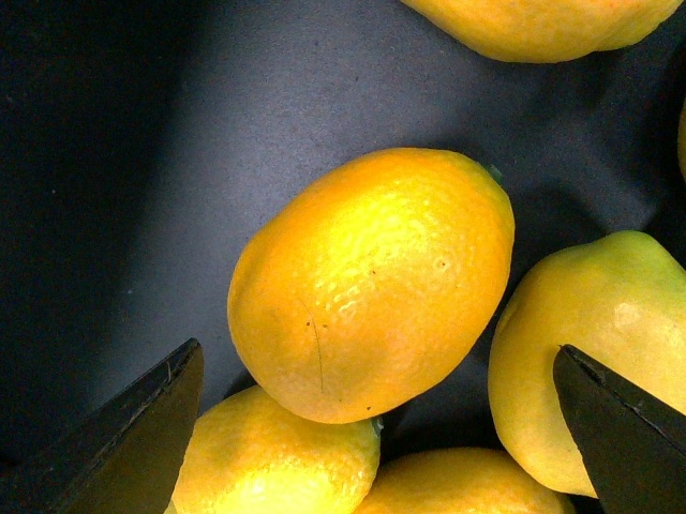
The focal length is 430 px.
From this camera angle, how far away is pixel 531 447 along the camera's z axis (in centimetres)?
11.9

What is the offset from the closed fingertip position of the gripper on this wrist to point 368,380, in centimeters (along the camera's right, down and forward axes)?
(-0.2, 0.5, 0.0)

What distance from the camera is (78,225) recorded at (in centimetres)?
16.9

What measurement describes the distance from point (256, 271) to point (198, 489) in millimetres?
81

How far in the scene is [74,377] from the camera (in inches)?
7.60

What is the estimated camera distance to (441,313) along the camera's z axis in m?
0.097

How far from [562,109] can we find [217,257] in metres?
0.128

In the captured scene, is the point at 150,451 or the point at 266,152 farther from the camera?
the point at 266,152

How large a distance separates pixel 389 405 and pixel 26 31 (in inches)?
6.94

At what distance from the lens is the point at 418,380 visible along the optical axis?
0.341 feet

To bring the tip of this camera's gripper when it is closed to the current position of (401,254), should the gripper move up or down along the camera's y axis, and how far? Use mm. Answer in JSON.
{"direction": "up", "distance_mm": 24}

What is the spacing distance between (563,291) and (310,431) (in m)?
0.087

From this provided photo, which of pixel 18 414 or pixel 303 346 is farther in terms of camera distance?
pixel 18 414

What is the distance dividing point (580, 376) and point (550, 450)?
0.037 m

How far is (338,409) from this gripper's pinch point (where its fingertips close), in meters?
0.019

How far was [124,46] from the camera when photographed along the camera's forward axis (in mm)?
145

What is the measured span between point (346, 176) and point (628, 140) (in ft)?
0.295

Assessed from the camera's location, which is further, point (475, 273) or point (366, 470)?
point (366, 470)

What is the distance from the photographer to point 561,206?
0.138 meters

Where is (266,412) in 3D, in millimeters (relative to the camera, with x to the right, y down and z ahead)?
(-26, 50, 142)

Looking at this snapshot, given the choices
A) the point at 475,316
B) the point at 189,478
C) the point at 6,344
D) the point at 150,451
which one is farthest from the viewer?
the point at 6,344

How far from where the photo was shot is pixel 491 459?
0.148 metres

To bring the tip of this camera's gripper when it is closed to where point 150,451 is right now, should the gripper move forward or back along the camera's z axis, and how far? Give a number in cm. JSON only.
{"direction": "back", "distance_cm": 2.4}

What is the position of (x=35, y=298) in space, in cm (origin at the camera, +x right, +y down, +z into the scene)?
(-13.4, 1.6, 18.4)

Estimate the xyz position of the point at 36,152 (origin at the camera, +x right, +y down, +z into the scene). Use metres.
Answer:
(-0.119, -0.042, 0.163)

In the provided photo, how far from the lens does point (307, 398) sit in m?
0.107

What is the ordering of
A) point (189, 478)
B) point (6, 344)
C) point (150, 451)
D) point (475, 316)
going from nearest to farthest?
point (150, 451) → point (475, 316) → point (189, 478) → point (6, 344)
